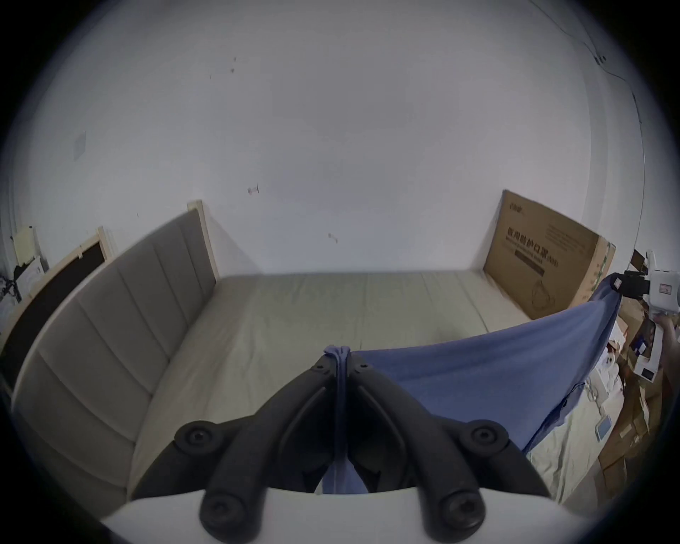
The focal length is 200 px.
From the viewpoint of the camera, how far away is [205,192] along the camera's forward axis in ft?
2.322

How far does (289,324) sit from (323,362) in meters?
0.587

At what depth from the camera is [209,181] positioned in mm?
686

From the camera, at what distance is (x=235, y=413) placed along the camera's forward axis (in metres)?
0.369

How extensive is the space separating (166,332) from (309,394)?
2.258 feet

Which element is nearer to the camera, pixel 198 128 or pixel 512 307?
pixel 198 128

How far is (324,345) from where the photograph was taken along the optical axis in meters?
0.584

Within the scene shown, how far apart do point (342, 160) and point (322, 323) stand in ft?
2.025

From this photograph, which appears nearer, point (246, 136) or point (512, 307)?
point (246, 136)

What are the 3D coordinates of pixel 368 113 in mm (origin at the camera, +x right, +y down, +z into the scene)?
(108, -617, 616)

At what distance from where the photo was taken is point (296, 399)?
67mm

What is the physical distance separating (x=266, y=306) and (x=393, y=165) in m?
0.759

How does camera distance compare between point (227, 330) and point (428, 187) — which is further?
point (428, 187)

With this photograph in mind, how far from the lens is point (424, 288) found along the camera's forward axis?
85.1 centimetres

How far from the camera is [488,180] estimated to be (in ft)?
2.531

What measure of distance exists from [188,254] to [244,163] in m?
0.421

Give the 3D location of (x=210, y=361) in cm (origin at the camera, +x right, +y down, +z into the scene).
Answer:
(-39.3, 26.8, 49.0)

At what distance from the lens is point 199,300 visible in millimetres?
686

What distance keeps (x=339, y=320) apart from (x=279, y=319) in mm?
207

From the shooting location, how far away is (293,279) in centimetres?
88.7

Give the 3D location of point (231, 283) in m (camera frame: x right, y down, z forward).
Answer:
(-0.506, 0.047, 0.852)
